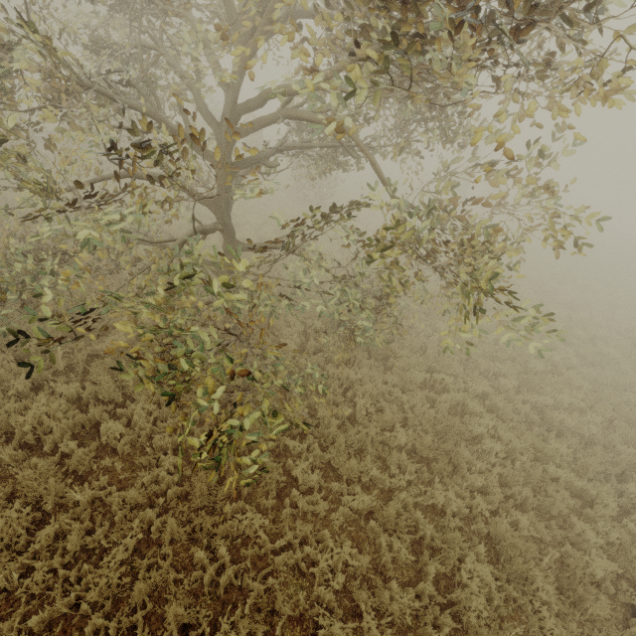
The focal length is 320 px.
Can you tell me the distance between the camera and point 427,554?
17.4ft

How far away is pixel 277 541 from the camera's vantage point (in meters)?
5.18

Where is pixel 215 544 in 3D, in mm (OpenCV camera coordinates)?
(-1637, 3599, 5062)

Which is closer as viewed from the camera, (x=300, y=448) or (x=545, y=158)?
(x=545, y=158)

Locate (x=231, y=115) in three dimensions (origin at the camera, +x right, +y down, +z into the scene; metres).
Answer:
(-1.62, -3.77, 5.92)

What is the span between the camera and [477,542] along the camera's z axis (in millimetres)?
5953

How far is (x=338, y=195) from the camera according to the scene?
72.4ft

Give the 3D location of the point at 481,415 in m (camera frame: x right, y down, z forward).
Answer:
(4.32, 2.59, 8.41)

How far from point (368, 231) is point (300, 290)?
40.4 ft

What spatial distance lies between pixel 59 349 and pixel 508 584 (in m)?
9.77

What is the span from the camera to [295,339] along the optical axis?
358 inches

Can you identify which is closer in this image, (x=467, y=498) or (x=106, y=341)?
(x=467, y=498)

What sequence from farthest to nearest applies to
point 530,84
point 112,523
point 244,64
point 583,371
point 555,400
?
point 530,84
point 583,371
point 555,400
point 244,64
point 112,523

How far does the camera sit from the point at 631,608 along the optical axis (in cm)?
564

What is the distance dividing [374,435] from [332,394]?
56.3 inches

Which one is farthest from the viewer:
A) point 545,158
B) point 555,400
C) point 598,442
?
point 555,400

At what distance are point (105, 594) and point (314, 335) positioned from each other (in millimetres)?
6919

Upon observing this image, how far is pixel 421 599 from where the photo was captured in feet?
16.7

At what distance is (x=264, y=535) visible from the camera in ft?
16.3

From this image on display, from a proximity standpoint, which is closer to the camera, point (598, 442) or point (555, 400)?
point (598, 442)

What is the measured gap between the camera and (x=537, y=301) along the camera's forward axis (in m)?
14.3

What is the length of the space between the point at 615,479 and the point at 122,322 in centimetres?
1074
